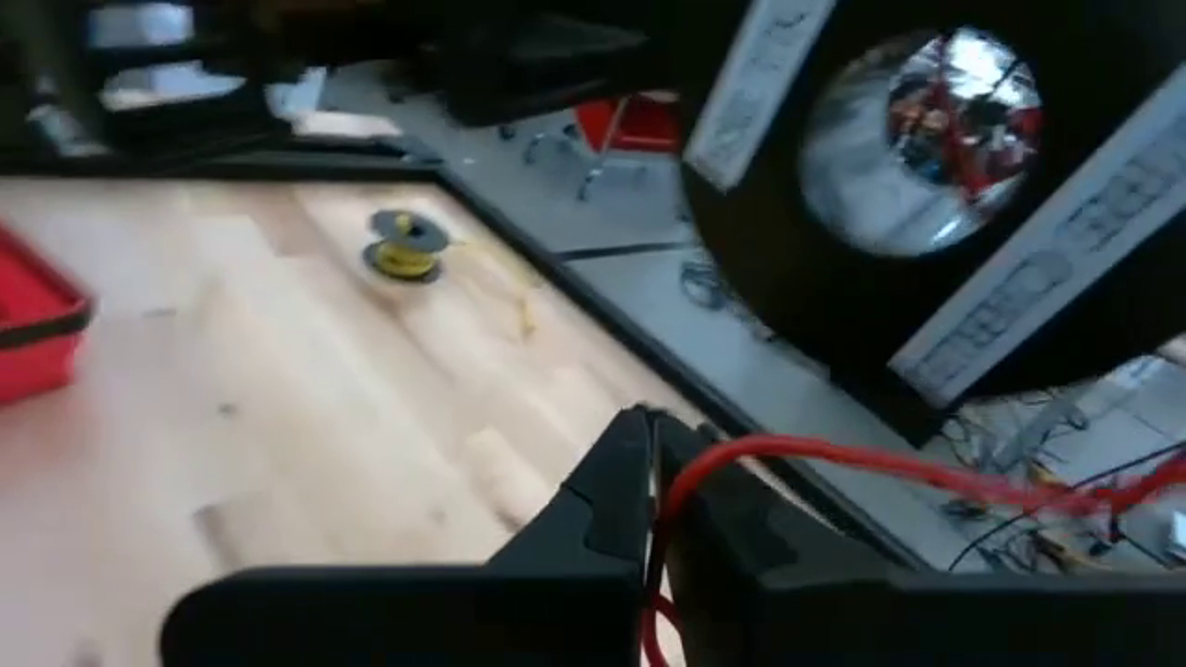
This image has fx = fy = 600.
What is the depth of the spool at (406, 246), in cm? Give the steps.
Real size: about 6.1 cm
Edges: (399, 280), (414, 213)
Apparent size = sqrt((414 - 399)^2 + (280 - 213)^2) = 69 px
Distance from the camera = focal length * real size / apparent size = 600 * 6.1 / 69 = 53.0 cm
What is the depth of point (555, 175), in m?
3.256
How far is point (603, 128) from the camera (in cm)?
307.1
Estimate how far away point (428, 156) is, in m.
0.692
